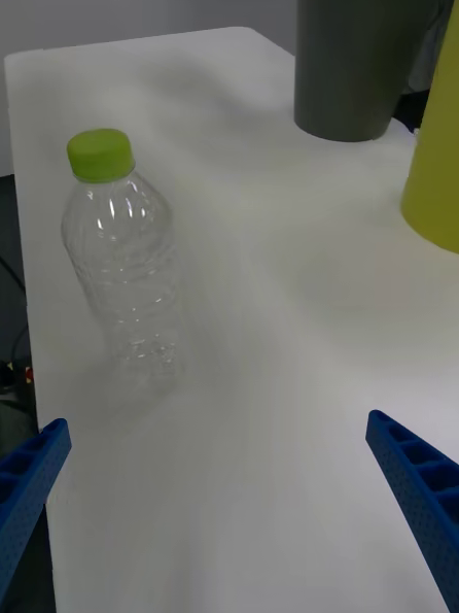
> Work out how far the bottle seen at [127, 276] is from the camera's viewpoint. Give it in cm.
23.1
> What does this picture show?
A clear plastic bottle with a green cap stands on a white table near a dark gray container and a yellow-green one, with two blue gripper fingers at the lower edges.
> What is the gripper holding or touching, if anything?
Nothing; it's open and empty.
